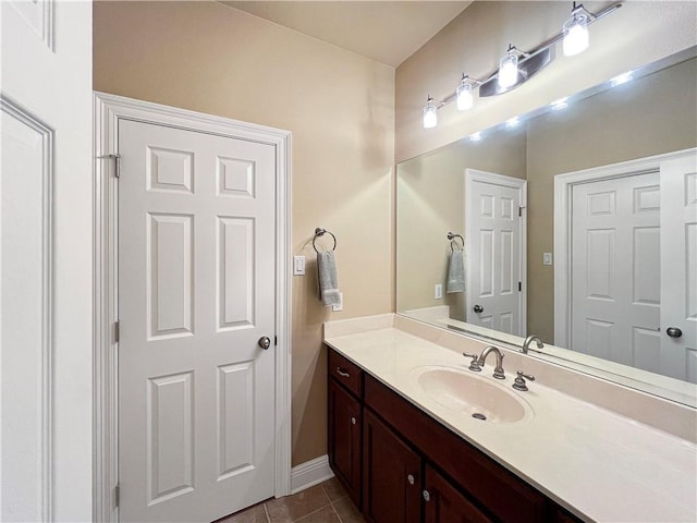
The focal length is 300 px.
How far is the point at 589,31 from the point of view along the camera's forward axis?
41.3 inches

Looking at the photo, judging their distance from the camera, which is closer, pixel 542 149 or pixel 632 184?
pixel 632 184

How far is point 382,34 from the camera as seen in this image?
1710 millimetres

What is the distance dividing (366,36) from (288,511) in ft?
8.74

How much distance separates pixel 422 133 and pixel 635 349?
1445 millimetres

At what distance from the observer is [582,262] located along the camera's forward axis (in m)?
1.21

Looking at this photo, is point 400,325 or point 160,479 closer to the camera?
point 160,479

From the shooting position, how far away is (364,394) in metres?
1.43

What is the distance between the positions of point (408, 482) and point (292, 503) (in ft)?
2.87

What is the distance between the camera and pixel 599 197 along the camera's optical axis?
1.15m

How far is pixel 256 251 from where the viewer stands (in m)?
1.58

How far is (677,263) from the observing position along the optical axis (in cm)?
96

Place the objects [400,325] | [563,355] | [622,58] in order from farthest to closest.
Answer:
[400,325] → [563,355] → [622,58]

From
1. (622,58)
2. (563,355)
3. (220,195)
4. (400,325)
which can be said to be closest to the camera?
(622,58)

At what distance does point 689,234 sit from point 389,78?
1.77m

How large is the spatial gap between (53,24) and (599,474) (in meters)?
1.40

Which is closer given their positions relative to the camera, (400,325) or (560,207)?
(560,207)

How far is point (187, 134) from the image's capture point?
1416mm

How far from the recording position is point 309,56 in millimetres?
1734

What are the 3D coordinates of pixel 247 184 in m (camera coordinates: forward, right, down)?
(1.55, -0.53, -0.40)

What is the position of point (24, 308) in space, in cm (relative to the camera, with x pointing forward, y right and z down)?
(37, -41, 6)

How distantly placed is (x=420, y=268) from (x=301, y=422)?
1.19 metres

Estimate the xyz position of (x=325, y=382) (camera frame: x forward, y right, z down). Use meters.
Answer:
(1.82, -0.14, 0.74)
